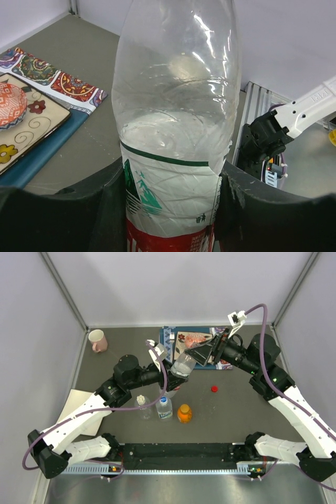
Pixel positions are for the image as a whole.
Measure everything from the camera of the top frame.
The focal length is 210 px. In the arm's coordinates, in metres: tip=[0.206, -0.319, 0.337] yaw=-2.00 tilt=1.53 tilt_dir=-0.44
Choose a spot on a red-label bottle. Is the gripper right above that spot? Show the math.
Red-label bottle: pixel (173, 131)
Spot straight below the gripper: (172, 152)
Error right in the image ~ -0.013 m
Error up in the image ~ -0.031 m, after correcting for the viewing angle (in raw pixels, the point is above the landing spot)
Image right, in the arm's axes = (cos(yaw), sin(yaw)) = (cos(-2.00), sin(-2.00)) = (-0.416, -0.909)
Image up, in the arm's axes = (-sin(yaw), cos(yaw)) = (0.909, -0.416)
Move = error right * image right + error up * image up = -0.013 * (-0.416, -0.909) + (-0.031) * (0.909, -0.416) = (-0.023, 0.025) m
Goal = tip + move = (0.206, -0.319) + (-0.023, 0.025) = (0.183, -0.294) m
Distance to move = sqrt((-0.023)**2 + 0.025**2) = 0.034 m
Lined up (within 0.02 m)? 0.034 >= 0.02, so no
